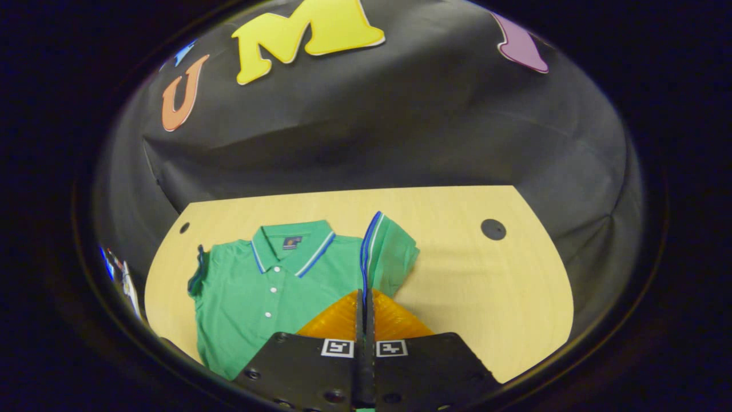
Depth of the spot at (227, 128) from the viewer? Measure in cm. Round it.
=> 33 cm
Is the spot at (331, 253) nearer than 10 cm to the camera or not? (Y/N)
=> N
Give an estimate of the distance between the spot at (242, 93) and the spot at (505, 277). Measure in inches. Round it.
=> 26 in
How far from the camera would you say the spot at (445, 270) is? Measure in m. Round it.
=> 0.24 m
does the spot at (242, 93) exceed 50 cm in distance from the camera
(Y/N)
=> N
